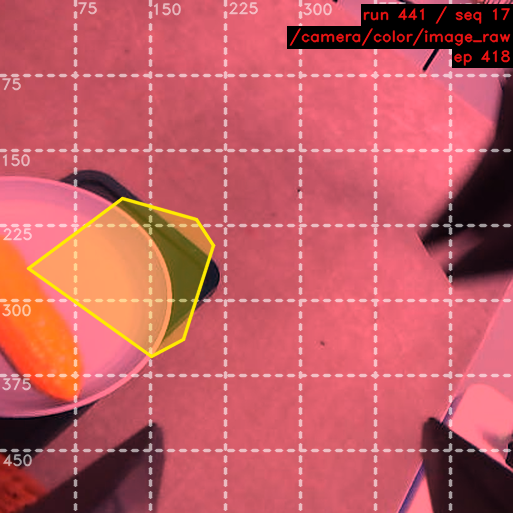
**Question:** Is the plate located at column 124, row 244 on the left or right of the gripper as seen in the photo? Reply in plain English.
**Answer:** Left for the plate located at column 124, row 244.

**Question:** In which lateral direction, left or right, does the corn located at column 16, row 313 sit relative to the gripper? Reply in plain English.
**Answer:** The corn located at column 16, row 313? left.

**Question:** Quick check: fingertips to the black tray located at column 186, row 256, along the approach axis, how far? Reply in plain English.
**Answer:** It's 0.388 metres.

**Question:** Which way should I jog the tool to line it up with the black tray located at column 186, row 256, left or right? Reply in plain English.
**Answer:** From what I can see, left.

